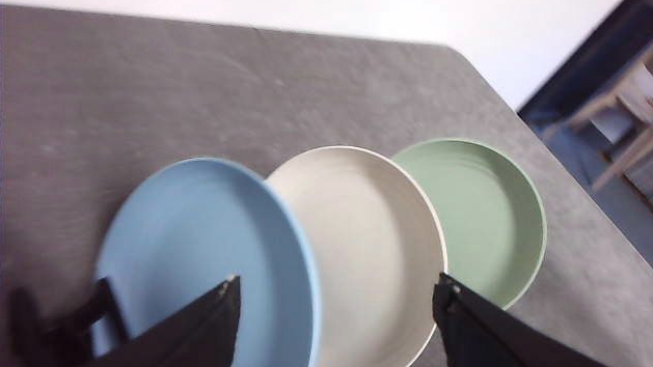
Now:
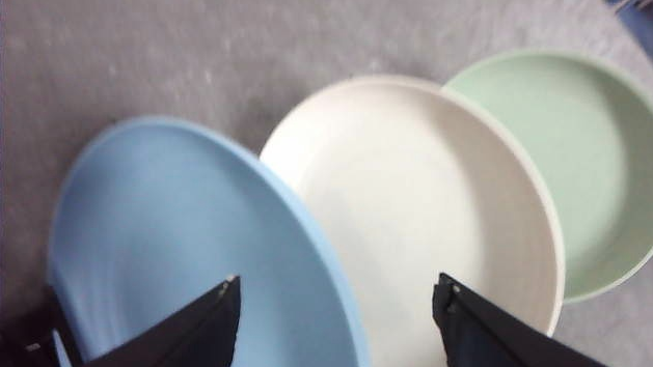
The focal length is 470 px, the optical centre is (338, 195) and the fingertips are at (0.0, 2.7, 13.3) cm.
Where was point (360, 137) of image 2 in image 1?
[322, 187]
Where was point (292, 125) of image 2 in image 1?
[274, 181]
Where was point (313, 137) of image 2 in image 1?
[289, 189]
